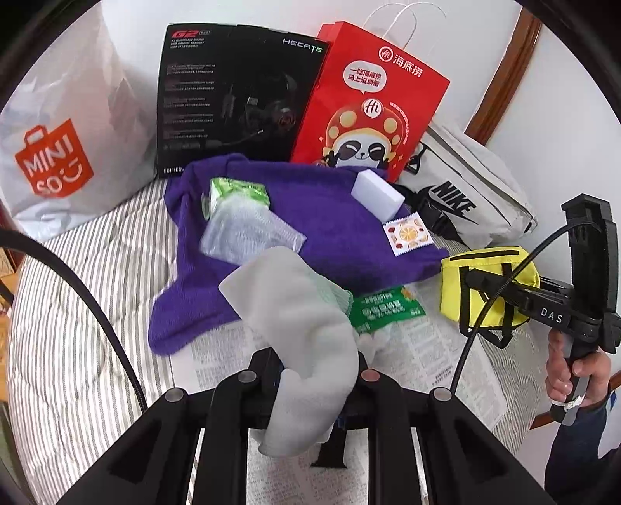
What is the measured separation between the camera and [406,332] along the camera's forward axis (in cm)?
26.0

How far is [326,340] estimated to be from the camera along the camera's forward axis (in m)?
0.087

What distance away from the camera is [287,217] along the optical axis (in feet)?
1.021

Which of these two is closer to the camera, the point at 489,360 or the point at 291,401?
the point at 291,401

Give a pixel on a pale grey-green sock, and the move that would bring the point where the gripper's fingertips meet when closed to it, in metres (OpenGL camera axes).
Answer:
(299, 323), offset (-0.002, 0.015, 0.043)

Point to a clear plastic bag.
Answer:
(248, 233)

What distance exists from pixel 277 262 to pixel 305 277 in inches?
0.55

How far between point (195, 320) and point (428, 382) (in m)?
0.251

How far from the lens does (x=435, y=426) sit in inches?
2.23

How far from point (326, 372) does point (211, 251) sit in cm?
19.0

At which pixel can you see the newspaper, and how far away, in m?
[411, 357], 0.240 m

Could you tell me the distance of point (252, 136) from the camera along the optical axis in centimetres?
29.8

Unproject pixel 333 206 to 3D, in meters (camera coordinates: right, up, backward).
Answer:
(0.041, 0.097, -0.357)

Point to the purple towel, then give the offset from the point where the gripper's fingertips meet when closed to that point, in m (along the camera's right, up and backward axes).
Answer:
(334, 218), offset (0.040, 0.110, -0.209)

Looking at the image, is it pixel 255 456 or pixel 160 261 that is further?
pixel 160 261

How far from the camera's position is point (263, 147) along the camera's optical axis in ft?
1.049

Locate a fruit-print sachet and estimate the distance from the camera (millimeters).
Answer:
[408, 233], 339 millimeters

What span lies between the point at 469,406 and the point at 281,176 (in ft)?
1.362

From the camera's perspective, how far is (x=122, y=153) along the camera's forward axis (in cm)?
19.6

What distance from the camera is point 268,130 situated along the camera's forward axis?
0.299m

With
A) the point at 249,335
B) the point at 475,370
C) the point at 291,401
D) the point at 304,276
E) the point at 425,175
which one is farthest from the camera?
the point at 425,175

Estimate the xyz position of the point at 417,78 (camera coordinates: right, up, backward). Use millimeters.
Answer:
(180, 312, -264)

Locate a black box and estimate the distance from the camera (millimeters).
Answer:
(233, 97), 239 millimeters
